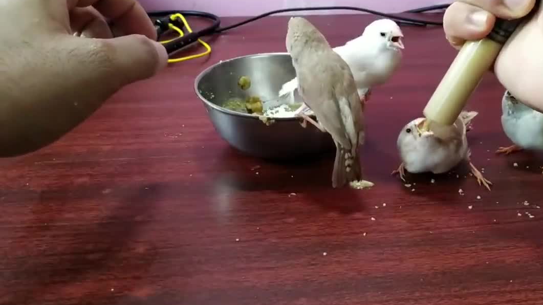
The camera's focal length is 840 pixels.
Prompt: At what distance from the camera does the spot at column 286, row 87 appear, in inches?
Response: 24

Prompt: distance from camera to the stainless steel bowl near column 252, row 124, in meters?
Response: 0.50

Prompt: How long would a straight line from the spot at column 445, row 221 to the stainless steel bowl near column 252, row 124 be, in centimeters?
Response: 13

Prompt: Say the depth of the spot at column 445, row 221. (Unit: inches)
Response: 18

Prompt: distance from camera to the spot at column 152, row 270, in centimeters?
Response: 43

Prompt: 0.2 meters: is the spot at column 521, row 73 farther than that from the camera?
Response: yep

